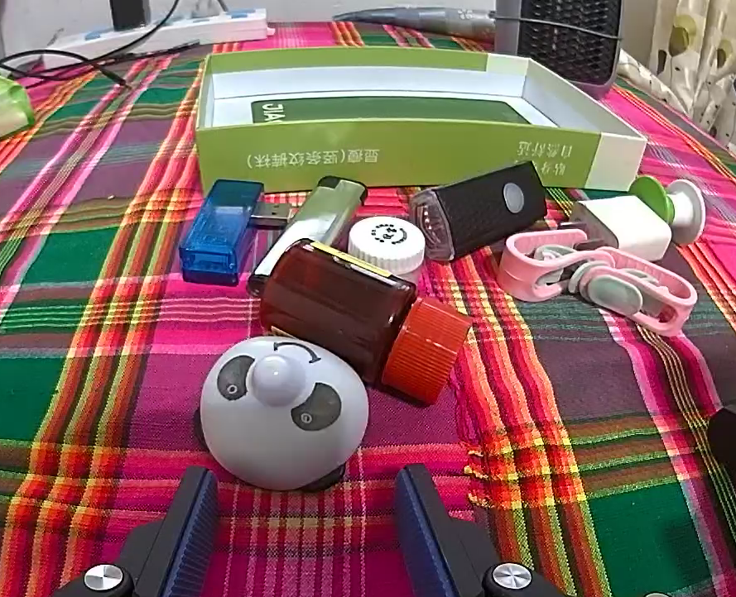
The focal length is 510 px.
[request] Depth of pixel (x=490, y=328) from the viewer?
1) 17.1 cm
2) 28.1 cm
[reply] 1
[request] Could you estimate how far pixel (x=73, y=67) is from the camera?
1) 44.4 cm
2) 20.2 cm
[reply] 1
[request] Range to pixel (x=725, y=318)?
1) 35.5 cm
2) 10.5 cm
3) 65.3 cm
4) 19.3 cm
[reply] 4
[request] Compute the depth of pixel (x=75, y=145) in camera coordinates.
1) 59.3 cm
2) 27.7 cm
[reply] 2
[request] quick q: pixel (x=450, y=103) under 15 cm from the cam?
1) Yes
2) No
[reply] 2
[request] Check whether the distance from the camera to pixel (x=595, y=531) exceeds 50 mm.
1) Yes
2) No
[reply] 1
